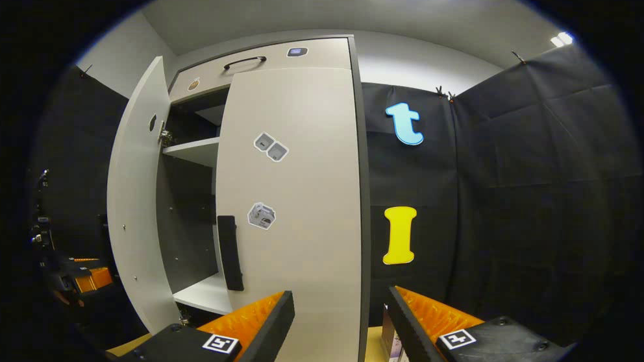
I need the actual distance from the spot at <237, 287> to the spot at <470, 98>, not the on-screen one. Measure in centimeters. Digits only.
137.9
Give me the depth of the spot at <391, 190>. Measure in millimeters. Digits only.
982
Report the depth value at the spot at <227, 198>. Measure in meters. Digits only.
0.349
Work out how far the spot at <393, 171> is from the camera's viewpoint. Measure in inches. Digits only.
39.1
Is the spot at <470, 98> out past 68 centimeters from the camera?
Yes.
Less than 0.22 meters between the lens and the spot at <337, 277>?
No.
